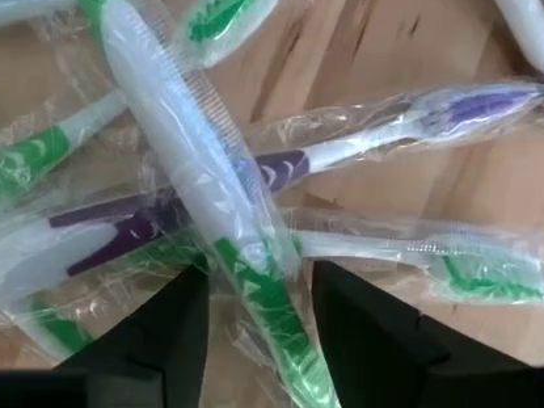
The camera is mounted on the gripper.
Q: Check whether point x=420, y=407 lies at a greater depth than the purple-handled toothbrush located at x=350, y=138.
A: No.
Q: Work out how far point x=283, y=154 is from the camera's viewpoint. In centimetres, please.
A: 10.9
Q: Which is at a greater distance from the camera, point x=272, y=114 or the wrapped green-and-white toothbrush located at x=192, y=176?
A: point x=272, y=114
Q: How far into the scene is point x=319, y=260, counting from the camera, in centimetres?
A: 10.6
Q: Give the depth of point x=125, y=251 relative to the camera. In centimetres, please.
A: 9.7
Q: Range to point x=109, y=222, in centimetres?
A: 9.5
